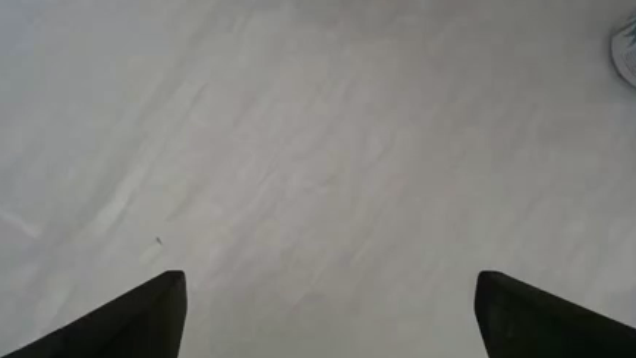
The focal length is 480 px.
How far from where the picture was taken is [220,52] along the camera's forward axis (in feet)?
0.872

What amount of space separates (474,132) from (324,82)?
9.1cm

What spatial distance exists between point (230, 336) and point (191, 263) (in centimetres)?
4.3

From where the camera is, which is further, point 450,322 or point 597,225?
point 597,225

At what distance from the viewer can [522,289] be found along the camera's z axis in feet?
0.313

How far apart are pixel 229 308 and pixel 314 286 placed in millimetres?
46

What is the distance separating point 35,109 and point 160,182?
0.077 m

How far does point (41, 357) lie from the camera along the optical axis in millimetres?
61

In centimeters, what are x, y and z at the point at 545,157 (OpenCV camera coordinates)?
(13.2, -1.2, 28.6)

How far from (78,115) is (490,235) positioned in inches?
9.25

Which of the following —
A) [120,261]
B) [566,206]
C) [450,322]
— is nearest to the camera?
[120,261]

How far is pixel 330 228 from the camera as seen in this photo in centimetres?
25.7

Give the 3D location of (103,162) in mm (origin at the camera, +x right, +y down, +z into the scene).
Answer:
(-114, -9, 244)

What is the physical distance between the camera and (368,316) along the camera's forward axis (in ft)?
0.826

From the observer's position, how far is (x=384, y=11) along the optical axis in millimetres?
287

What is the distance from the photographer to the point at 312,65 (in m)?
0.273

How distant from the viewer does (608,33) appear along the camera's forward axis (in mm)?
309

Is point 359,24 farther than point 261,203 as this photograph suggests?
Yes

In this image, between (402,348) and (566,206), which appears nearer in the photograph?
(402,348)

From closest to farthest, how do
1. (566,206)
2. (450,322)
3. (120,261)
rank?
(120,261) < (450,322) < (566,206)

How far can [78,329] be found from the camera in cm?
7.0

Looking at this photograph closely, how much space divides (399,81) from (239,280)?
14.4 centimetres

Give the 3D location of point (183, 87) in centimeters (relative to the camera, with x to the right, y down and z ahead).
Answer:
(-7.4, -5.0, 25.9)
